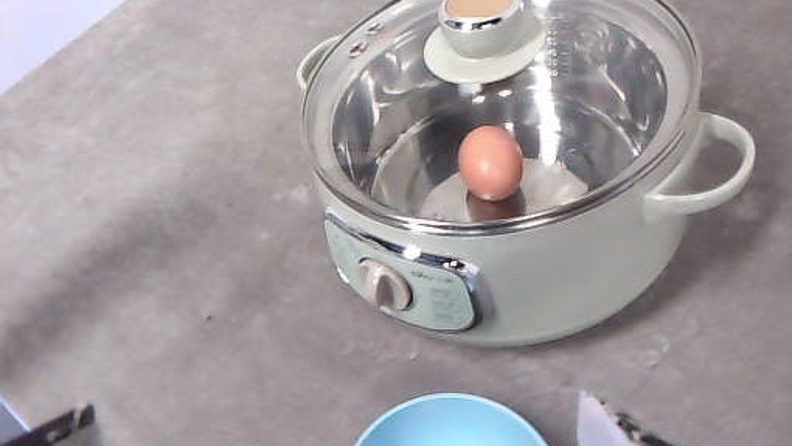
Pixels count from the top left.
[request] From the camera's perspective on the wrist, up or down to point at the lid at (x=595, y=104)?
[reply] up
[request] How far should the hand move laterally to line up with the egg at (x=488, y=157)?
[reply] right 3.7 inches
[request] how far ahead of the gripper tips is the lid at (x=595, y=104) along its axis
[reply] about 15.1 inches
[request] You're trying to reach the lid at (x=595, y=104). Move left or right?
[reply] right
